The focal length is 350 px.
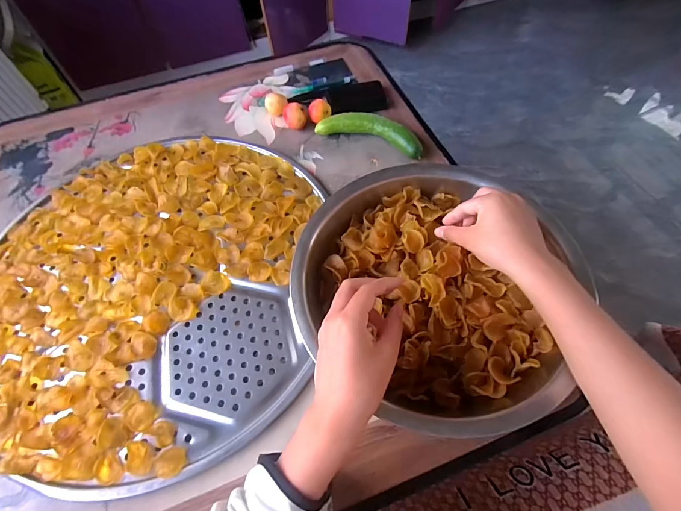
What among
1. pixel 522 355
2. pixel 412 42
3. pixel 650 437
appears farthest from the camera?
pixel 412 42

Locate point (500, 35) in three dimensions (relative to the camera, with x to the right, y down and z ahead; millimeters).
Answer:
(970, -1334, 2099)

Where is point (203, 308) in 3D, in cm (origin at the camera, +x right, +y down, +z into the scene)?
(-18.1, 7.0, 45.7)

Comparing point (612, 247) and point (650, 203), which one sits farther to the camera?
point (650, 203)

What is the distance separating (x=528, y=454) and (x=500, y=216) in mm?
475

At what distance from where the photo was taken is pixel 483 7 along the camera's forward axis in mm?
2114

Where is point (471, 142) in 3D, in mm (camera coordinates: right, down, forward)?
(590, -507, 1558)

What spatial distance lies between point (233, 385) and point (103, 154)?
48.9 cm

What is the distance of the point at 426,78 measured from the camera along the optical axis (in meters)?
1.80

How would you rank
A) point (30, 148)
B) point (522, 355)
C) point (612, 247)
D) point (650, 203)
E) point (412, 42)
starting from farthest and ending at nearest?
1. point (412, 42)
2. point (650, 203)
3. point (612, 247)
4. point (30, 148)
5. point (522, 355)

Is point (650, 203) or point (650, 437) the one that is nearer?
point (650, 437)

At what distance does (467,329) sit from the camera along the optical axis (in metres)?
0.37

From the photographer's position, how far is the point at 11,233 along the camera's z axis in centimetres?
53.0

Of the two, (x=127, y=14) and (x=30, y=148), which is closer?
(x=30, y=148)

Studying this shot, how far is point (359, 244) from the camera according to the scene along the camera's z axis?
42.1cm

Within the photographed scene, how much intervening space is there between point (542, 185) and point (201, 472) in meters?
1.54

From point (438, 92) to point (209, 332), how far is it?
1754 millimetres

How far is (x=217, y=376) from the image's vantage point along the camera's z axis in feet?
1.35

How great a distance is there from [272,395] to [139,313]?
0.21m

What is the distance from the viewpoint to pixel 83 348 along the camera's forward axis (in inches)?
16.85

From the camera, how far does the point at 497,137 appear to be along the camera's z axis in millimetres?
1531

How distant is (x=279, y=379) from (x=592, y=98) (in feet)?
6.99

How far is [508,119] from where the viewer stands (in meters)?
1.65
